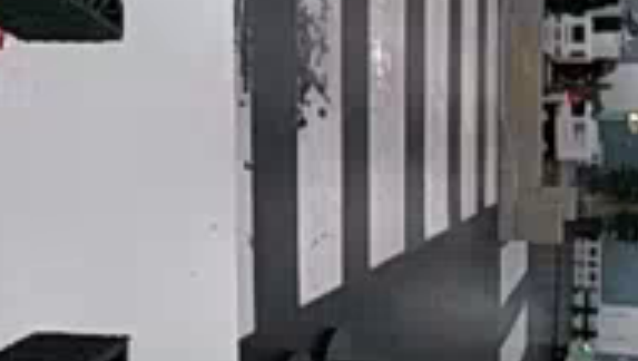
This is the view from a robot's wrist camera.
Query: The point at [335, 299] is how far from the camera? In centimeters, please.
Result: 284.2 cm
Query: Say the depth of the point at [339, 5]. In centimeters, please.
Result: 280.3 cm
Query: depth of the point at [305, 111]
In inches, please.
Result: 100.0 in
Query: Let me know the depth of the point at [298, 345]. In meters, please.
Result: 2.542 m
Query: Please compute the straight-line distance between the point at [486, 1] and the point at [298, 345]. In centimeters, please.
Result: 387.5 cm
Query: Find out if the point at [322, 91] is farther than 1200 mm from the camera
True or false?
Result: true
